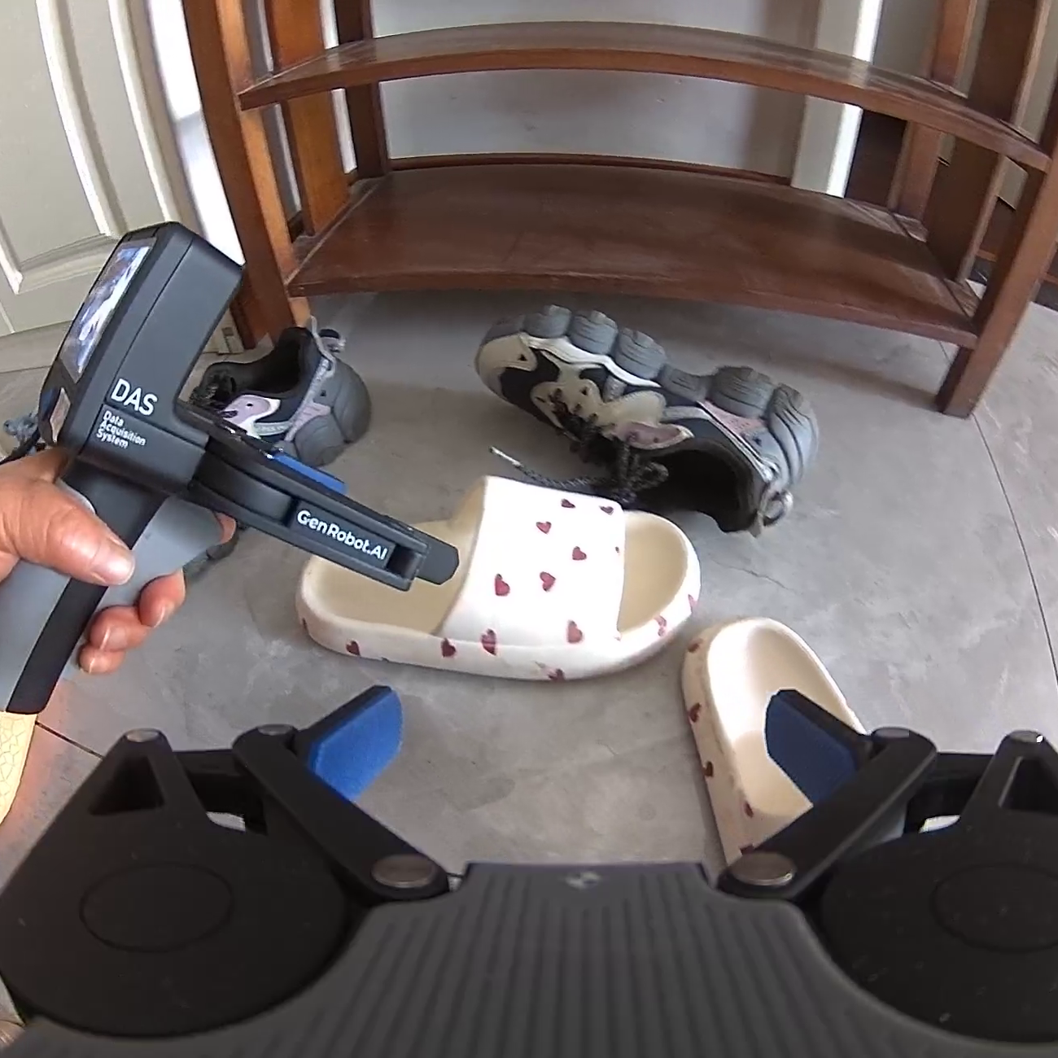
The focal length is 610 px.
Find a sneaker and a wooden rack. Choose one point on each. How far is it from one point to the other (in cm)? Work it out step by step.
Sneaker: pixel (725, 442), depth ≈ 37.6 cm
Wooden rack: pixel (454, 222), depth ≈ 52.8 cm
Offset in the image plane ≈ 33.3 cm
Depth offset = 52.8 - 37.6 = 15.2 cm
Distance = √(offset in the image plane² + depth offset²) = √(33.3² + 15.2²) = 36.6 cm
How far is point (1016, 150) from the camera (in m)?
0.297
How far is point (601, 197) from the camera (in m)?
0.563
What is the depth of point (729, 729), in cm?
31.4
